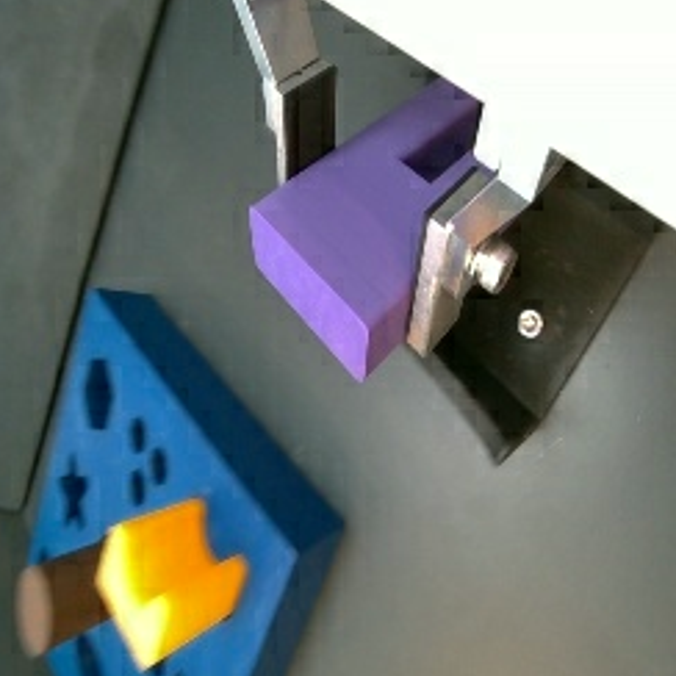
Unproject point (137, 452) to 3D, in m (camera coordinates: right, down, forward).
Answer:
(-0.137, 0.059, 0.292)

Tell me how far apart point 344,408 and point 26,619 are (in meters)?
0.223

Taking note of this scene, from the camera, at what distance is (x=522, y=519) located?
206 mm

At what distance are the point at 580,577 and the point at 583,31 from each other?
0.188m

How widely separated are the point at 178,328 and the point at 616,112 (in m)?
0.329

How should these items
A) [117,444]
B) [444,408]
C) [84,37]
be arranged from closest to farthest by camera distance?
1. [444,408]
2. [117,444]
3. [84,37]

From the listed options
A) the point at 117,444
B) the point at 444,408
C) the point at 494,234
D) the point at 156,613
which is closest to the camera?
the point at 494,234

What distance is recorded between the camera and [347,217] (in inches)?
5.65

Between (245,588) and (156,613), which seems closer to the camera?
(156,613)

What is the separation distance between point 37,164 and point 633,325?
0.450 metres

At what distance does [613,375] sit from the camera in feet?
0.614

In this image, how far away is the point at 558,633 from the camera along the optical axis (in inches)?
7.72

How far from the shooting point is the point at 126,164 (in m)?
0.391

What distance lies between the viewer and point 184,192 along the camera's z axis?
13.62 inches

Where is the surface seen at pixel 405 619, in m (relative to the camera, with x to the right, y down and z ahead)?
(0.037, 0.116, 0.236)

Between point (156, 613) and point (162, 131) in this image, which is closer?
point (156, 613)

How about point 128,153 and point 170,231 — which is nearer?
point 170,231

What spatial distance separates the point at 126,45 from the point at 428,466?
35.0 cm

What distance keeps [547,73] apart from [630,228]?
5.66 inches

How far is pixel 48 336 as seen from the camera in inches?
16.94

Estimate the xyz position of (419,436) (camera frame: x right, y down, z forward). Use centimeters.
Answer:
(4.4, 4.0, 23.5)

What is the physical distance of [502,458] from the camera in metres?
0.141

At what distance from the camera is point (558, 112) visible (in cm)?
6.8
